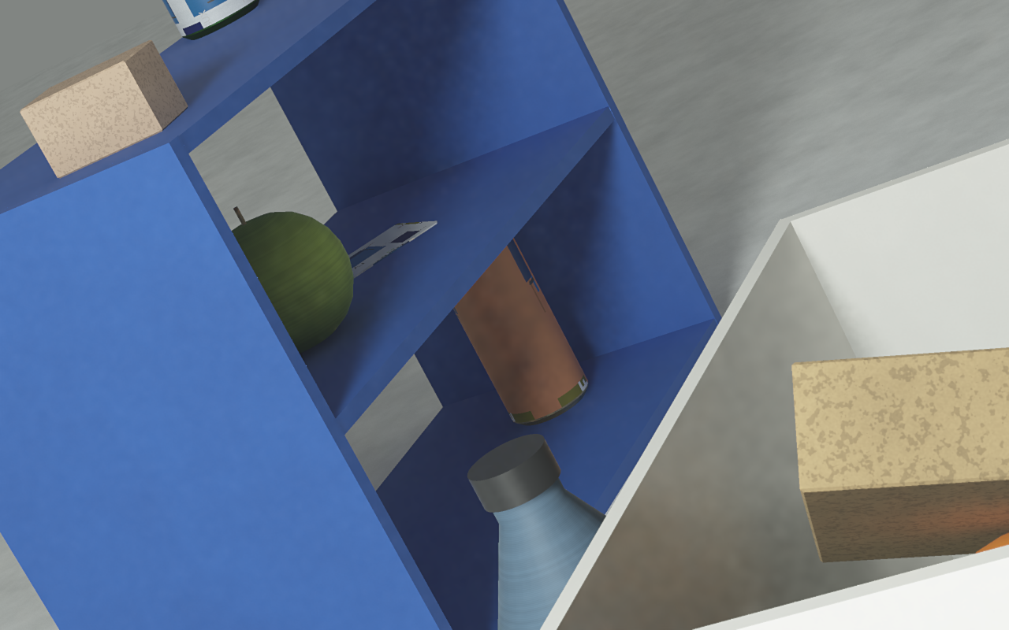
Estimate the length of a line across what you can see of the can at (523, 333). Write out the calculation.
True span ≈ 5.2 cm
Edge pixels: (479, 356), (554, 317)
Apparent span = √((554 - 479)² + (356 - 317)²) = 85 px
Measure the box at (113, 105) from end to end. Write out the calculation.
True span ≈ 7.1 cm
Edge pixels: (37, 142), (172, 77)
Apparent span = √((172 - 37)² + (142 - 77)²) = 150 px
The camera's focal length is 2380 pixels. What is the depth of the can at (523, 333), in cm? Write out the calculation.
Depth = focal length · true span / apparent span = 2380 · 5.2 / 85 = 145.6 cm
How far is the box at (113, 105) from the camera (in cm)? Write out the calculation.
Depth = focal length · true span / apparent span = 2380 · 7.1 / 150 = 112.7 cm
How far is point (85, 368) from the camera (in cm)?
113.9
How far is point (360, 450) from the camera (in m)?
1.62
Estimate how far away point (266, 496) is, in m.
1.13
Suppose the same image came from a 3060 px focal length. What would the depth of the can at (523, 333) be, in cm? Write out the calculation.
Depth = focal length · true span / apparent span = 3060 · 5.2 / 85 = 187.2 cm
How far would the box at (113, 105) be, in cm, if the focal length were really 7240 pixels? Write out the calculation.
Depth = focal length · true span / apparent span = 7240 · 7.1 / 150 = 342.7 cm
